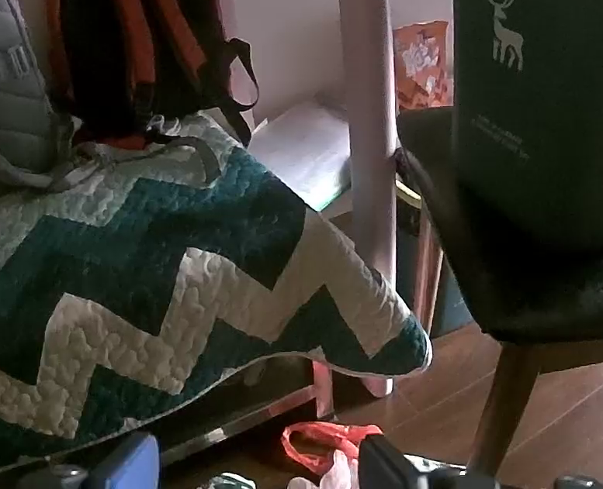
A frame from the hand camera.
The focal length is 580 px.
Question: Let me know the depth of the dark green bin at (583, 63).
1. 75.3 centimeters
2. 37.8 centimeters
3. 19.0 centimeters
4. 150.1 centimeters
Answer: 2. 37.8 centimeters

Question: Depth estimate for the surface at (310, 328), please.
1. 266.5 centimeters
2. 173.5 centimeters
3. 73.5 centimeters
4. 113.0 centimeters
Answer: 3. 73.5 centimeters

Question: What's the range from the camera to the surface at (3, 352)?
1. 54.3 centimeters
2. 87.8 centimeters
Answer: 1. 54.3 centimeters

